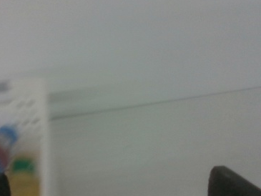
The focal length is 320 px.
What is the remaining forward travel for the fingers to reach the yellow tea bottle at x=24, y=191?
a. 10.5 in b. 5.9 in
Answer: a
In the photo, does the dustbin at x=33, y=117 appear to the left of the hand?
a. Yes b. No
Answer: a
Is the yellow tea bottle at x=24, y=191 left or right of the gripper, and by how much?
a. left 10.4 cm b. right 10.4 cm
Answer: a
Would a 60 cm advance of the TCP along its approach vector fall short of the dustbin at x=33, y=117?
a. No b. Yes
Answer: a
